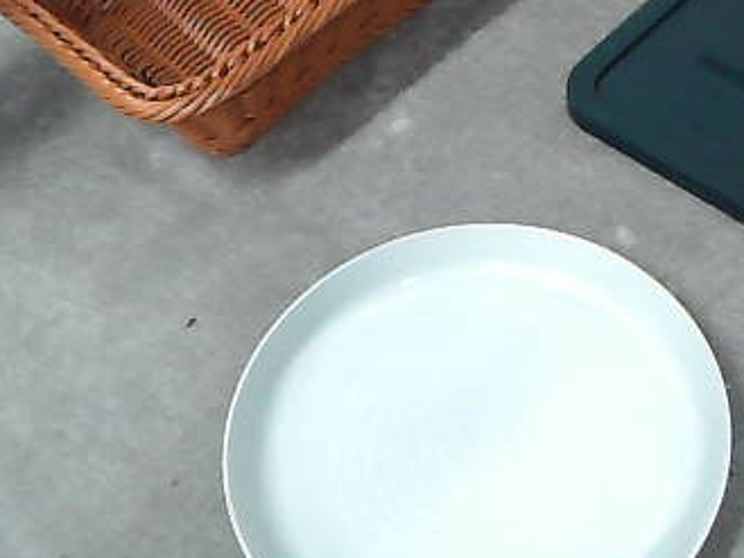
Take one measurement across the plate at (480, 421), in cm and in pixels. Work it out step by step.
Physical span ≈ 18.4 cm
Edges: (225, 448), (729, 448)
Span in the image = 729 - 225 = 504 px
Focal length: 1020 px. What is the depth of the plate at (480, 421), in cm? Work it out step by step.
Depth = focal length * physical span / span in the image = 1020 * 18.4 / 504 = 37.2 cm
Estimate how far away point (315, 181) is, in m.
0.472
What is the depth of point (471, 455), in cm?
38.4
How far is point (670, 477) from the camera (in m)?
0.362
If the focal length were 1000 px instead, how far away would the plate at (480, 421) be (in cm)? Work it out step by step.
Depth = focal length * physical span / span in the image = 1000 * 18.4 / 504 = 36.5 cm
